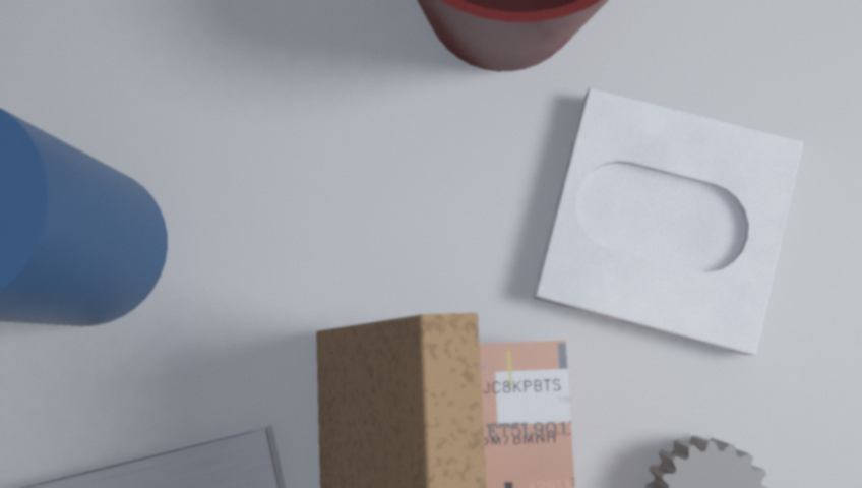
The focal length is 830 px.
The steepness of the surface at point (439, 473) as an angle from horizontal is 23 deg.
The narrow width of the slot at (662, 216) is 1.2 inches.
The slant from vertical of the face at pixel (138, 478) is 90 deg.
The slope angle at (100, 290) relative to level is 90 deg.
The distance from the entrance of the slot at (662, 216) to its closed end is 0.2 inches.
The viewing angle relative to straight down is 7 deg.
